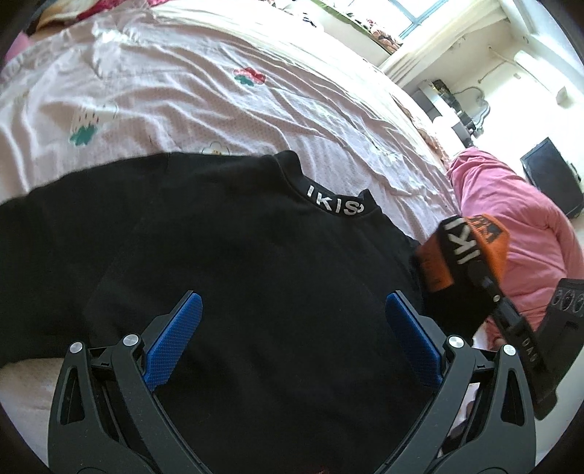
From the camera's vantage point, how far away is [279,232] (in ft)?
0.668

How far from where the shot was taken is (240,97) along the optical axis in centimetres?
26.9

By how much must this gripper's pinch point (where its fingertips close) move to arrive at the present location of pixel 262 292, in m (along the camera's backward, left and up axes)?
(-0.040, 0.023, -0.012)

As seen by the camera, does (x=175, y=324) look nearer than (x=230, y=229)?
Yes

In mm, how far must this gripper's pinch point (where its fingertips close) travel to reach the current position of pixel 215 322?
59

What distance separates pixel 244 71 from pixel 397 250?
1.236 ft

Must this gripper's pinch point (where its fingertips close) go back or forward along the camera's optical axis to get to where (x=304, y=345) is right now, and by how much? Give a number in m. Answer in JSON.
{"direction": "forward", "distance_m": 0.037}

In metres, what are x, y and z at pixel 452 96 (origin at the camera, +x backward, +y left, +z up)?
(-1.996, -2.141, 1.811)

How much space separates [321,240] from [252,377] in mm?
146

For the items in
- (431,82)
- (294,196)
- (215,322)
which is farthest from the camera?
(431,82)

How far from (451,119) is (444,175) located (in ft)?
6.390

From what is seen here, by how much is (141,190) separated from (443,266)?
26.9 centimetres

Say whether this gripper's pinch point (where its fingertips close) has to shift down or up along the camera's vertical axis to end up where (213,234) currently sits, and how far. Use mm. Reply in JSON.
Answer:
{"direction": "up", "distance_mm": 33}

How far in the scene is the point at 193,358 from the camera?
118 millimetres

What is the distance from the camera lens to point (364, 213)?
0.944 ft

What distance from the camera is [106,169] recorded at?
0.431 ft

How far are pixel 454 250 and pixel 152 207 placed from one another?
0.844ft

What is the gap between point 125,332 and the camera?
0.309 ft

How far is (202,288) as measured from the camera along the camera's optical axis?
145 mm

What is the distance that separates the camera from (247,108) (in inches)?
10.17

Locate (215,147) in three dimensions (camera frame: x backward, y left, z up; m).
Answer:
(-0.212, 0.079, 0.088)

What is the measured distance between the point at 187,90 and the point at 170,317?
0.264 meters

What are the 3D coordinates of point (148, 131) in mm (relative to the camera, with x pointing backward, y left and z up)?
(-170, 138, 98)

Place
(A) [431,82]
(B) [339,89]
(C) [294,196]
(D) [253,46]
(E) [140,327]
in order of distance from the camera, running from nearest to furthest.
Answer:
(E) [140,327] → (C) [294,196] → (D) [253,46] → (B) [339,89] → (A) [431,82]

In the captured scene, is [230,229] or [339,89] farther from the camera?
[339,89]

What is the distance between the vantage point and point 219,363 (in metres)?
0.126

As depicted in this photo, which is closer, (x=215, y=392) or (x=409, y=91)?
(x=215, y=392)
